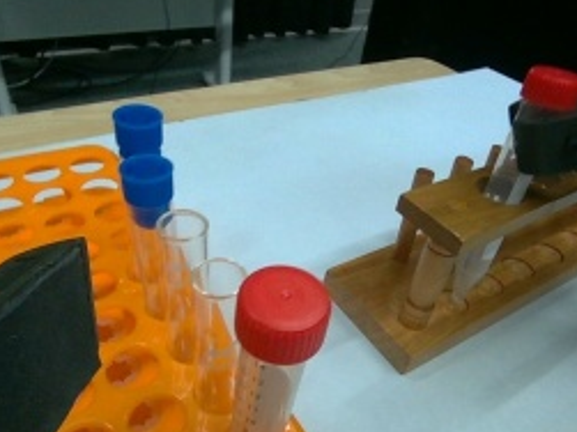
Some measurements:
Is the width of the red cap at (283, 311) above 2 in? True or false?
False.
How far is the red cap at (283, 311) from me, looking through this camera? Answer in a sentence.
I'd estimate 4 in.
